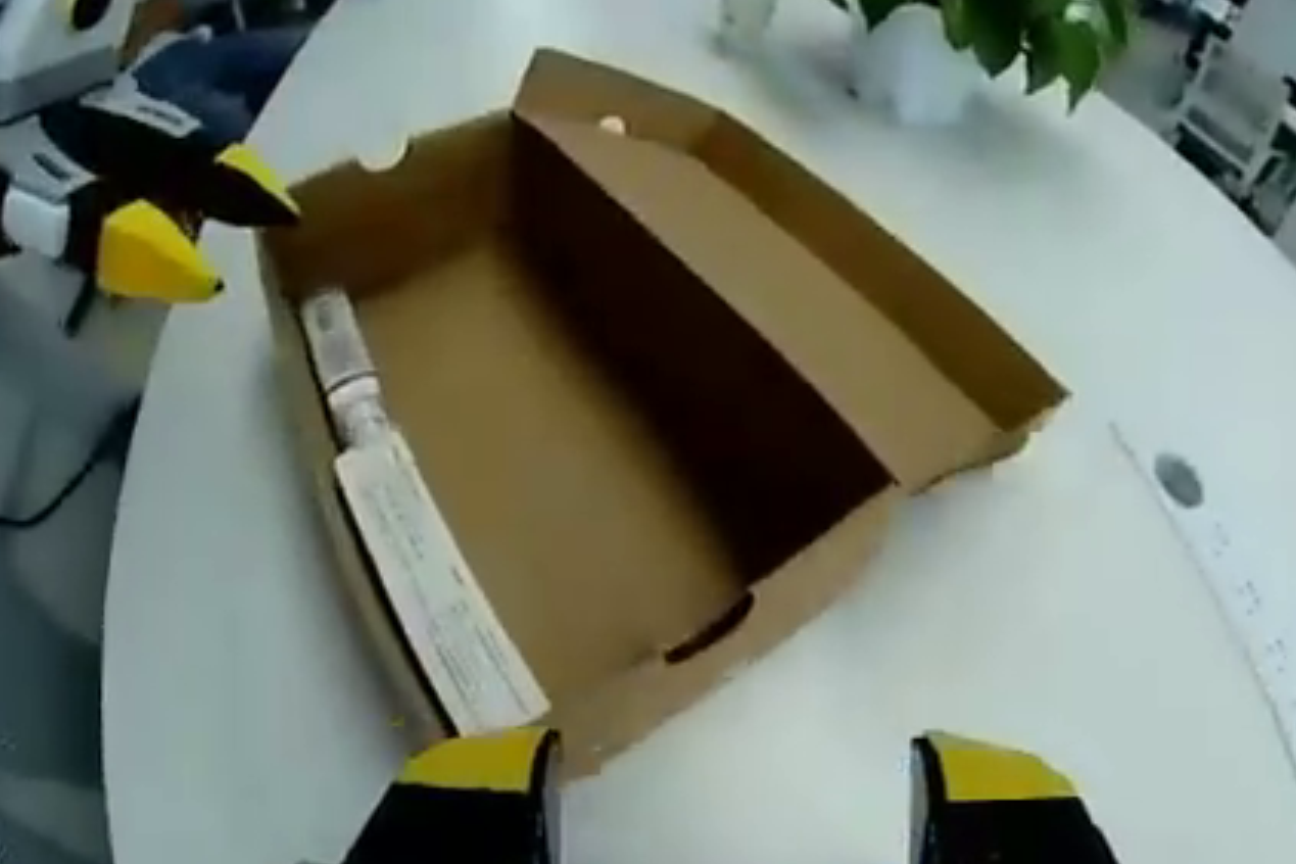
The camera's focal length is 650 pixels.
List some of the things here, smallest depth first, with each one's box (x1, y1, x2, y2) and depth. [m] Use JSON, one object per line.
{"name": "brown cardboard box", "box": [260, 52, 1063, 772], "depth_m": 0.299}
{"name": "white office chair", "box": [1170, 43, 1287, 196], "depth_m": 1.989}

